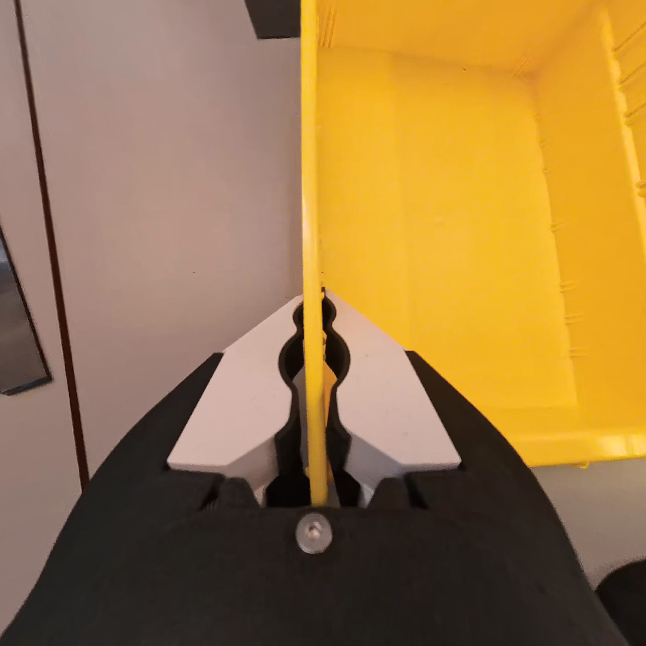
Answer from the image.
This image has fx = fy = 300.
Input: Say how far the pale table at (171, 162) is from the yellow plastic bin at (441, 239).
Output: 188 millimetres.
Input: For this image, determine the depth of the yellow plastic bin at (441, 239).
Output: 211 millimetres.
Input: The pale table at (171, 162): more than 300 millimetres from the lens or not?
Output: No.
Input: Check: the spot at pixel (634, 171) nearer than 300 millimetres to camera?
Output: Yes.
